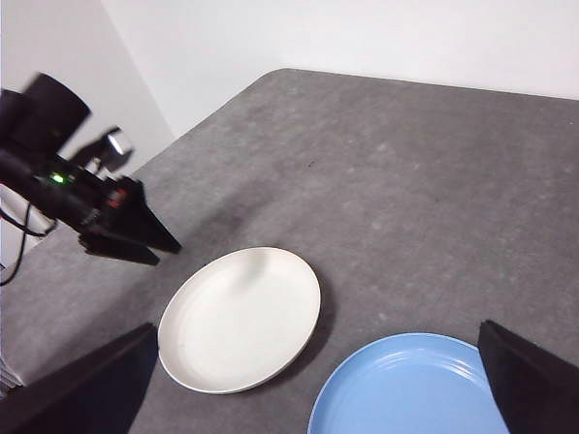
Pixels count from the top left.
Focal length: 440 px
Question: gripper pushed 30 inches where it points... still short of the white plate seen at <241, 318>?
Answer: no

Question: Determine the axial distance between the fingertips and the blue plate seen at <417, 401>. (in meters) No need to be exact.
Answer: 0.22

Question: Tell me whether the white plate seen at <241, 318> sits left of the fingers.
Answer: yes

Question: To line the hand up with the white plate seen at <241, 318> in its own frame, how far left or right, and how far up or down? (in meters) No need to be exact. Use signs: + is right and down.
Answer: (-0.09, 0.22)

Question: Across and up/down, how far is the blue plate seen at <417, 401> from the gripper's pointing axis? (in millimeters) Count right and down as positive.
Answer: (93, 227)

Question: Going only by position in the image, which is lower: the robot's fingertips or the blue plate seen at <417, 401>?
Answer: the blue plate seen at <417, 401>

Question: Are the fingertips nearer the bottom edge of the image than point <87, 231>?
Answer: yes

